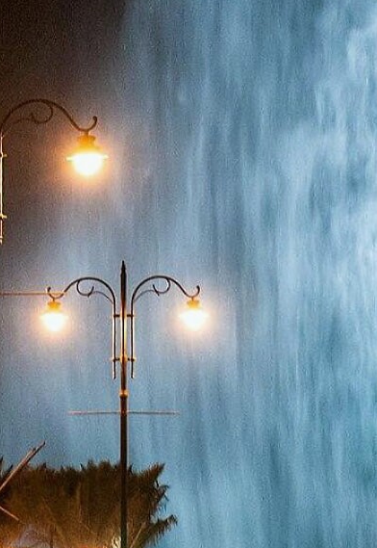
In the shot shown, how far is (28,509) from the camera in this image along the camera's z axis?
68.0 metres

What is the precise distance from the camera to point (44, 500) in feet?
222

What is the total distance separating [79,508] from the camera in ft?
221

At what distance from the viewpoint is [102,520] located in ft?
223

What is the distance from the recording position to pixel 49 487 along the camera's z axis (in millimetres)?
68257

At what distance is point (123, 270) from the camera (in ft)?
141

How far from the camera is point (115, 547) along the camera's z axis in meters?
67.8

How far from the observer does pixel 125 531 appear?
143 ft
